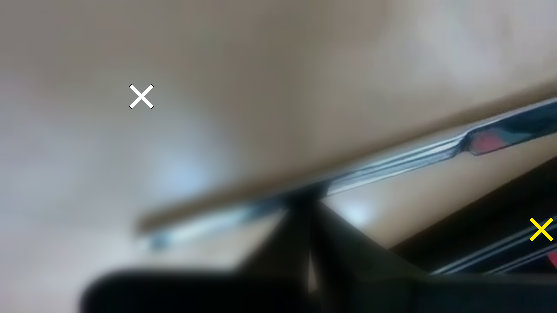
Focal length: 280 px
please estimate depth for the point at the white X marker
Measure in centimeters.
6.5
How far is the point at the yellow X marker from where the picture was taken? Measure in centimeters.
13.5
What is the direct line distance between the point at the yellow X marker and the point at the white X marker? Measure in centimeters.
18.0
